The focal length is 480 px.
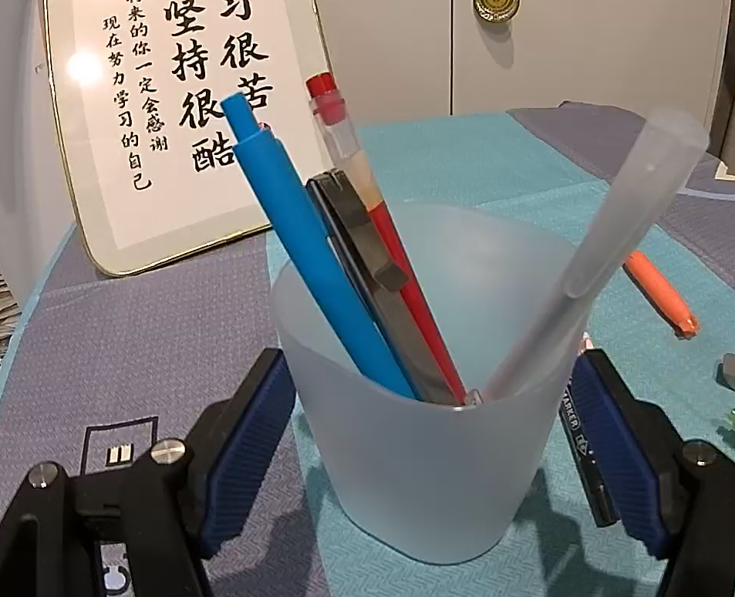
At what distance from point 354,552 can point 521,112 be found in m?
0.45

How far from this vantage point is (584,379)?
10.3 centimetres

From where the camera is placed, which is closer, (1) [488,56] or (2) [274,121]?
(2) [274,121]

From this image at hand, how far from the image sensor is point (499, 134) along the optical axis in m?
0.41

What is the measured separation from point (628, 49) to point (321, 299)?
2.403ft

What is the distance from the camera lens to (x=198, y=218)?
286 millimetres

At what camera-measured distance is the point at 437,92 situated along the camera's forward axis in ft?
1.99

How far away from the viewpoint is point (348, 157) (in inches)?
4.75

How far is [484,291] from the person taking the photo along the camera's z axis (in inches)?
5.33

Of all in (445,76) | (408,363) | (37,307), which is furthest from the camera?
(445,76)

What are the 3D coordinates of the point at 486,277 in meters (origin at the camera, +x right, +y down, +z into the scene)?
(0.034, -0.006, 0.133)

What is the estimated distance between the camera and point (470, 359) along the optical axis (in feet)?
0.49

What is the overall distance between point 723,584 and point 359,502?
10.2cm

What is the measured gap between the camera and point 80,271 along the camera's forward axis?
0.930 feet

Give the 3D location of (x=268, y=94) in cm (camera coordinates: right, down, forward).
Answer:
(-6.9, -13.1, 28.7)

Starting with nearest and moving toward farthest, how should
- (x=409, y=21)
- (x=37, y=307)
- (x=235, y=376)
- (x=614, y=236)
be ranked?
(x=614, y=236) < (x=235, y=376) < (x=37, y=307) < (x=409, y=21)

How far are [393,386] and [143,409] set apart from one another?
0.442 ft

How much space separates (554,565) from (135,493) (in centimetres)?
12.9

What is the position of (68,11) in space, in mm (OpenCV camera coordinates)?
(-208, -174, 222)

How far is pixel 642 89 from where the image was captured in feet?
2.06

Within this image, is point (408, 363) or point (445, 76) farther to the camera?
point (445, 76)

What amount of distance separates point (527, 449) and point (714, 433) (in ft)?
0.39

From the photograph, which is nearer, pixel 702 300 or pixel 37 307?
pixel 702 300
